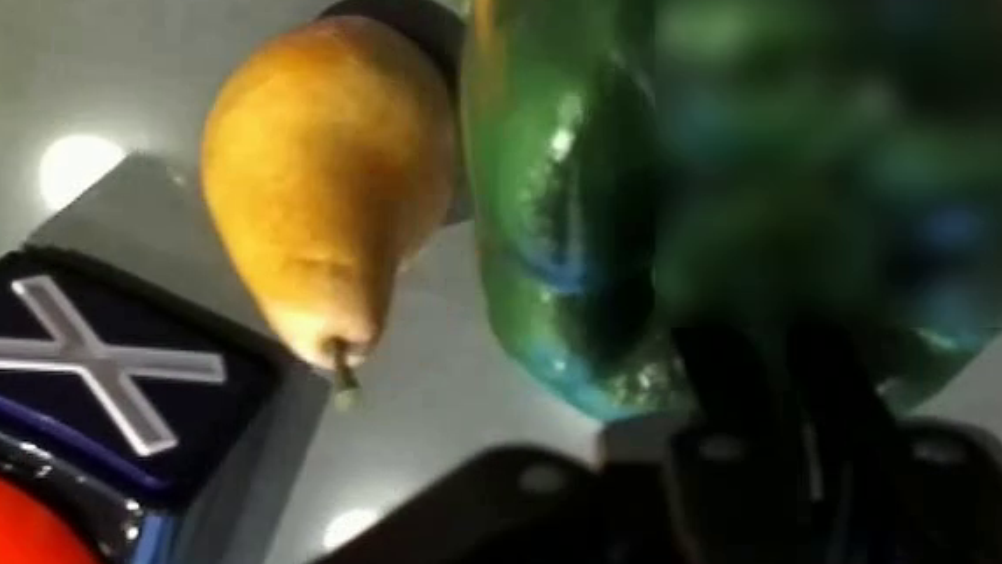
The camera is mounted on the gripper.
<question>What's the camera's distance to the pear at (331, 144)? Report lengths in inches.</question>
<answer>around 11.5 in</answer>
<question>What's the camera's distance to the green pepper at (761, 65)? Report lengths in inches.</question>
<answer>around 5.8 in</answer>
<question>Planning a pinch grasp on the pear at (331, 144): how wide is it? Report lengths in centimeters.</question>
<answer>around 5.9 cm</answer>
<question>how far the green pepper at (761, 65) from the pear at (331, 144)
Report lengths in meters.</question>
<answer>around 0.162 m</answer>
